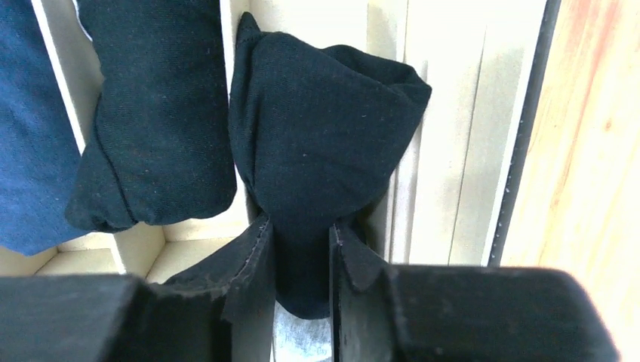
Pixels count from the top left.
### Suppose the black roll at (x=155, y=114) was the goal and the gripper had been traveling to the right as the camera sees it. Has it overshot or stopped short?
Overshot

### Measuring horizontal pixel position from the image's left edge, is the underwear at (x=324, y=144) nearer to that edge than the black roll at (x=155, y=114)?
No

